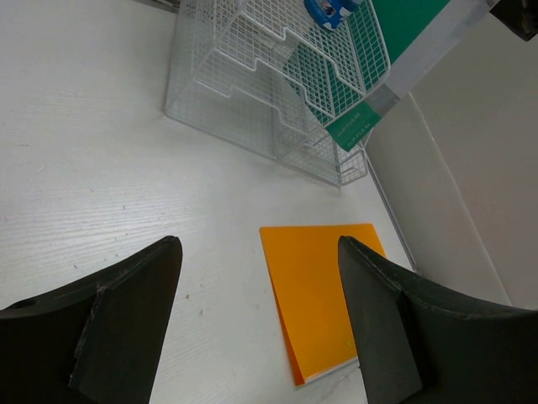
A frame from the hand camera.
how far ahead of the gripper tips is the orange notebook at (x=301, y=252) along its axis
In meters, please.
0.214
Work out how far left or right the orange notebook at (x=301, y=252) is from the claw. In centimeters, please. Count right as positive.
5.8
